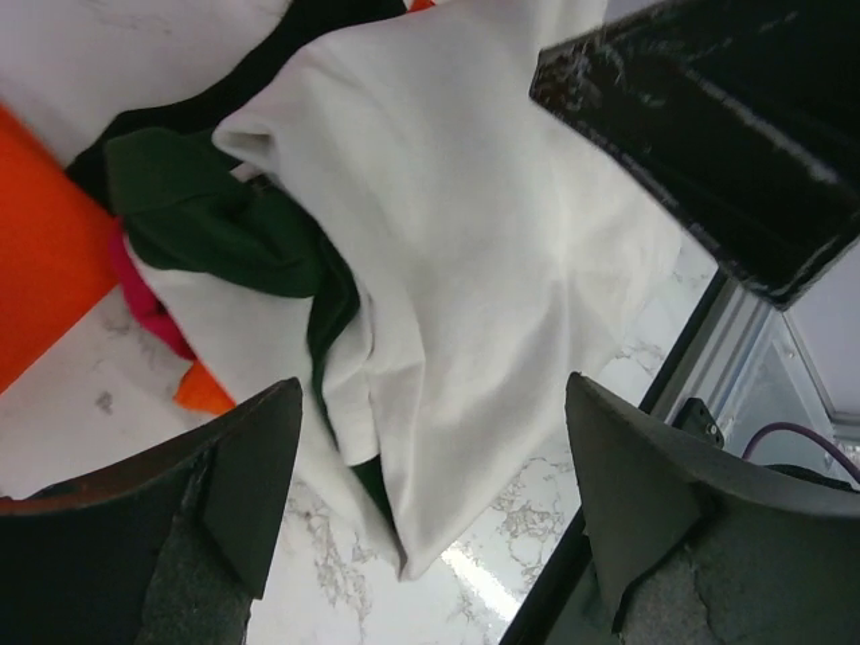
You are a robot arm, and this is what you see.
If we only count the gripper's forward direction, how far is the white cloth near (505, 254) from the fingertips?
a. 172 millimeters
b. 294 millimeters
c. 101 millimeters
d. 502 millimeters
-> c
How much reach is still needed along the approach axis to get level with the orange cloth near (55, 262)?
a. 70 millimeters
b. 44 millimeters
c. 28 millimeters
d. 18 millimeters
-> a
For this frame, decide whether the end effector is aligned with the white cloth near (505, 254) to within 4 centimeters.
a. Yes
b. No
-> b
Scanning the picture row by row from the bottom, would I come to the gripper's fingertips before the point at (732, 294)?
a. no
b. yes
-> b
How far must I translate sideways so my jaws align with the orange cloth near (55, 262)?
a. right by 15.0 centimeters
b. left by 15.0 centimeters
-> b
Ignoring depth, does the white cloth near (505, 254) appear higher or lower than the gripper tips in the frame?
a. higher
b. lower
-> a
